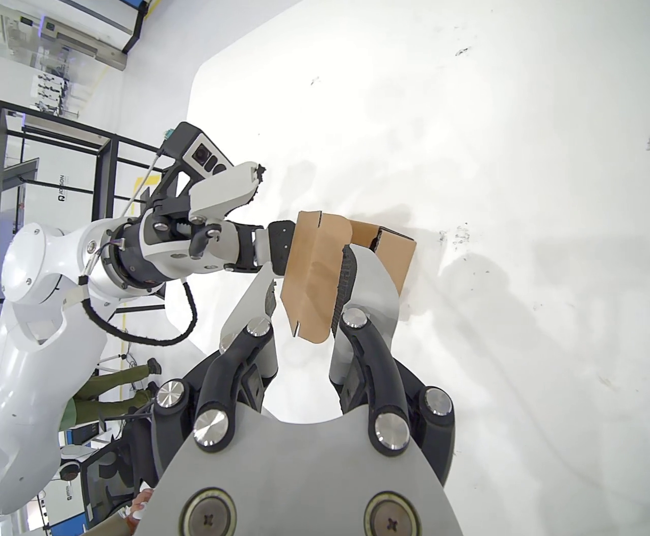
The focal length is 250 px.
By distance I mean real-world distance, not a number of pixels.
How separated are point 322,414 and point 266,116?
42.3cm

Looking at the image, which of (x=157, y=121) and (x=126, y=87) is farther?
(x=126, y=87)

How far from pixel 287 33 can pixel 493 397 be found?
0.510 metres

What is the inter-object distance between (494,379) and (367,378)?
0.611 feet

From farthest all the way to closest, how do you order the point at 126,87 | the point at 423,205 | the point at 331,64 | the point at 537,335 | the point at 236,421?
the point at 126,87
the point at 331,64
the point at 423,205
the point at 537,335
the point at 236,421

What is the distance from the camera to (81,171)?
2476 mm

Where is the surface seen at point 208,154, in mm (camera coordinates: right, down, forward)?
(-116, -110, 226)

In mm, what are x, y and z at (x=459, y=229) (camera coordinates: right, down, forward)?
(114, -33, 213)

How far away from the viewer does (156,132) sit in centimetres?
189.2

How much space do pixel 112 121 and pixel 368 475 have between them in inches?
159.43

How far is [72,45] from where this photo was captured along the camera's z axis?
2.147m

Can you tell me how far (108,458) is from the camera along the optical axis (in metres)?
1.176

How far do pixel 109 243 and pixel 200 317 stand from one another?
1.009 feet

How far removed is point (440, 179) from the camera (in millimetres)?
221

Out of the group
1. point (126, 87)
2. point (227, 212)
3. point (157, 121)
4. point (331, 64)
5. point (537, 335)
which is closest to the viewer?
point (227, 212)

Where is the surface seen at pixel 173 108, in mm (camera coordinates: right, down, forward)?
(-1187, -1236, 1744)

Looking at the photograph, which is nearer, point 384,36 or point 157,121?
point 384,36

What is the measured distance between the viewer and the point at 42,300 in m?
0.192

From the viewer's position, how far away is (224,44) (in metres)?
1.428

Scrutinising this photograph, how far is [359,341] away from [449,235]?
17.8 centimetres

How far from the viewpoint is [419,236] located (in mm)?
233

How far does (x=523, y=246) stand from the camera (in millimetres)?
186

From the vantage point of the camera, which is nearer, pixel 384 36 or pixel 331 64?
pixel 384 36
